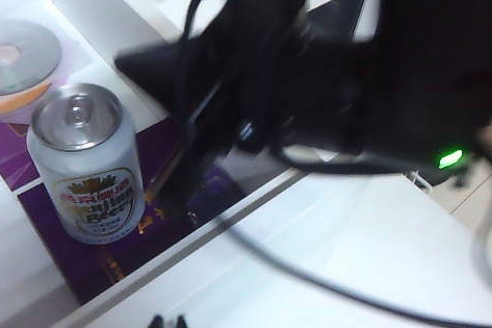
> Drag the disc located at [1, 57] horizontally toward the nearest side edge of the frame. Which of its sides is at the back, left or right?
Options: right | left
right
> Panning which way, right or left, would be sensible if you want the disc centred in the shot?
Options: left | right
left
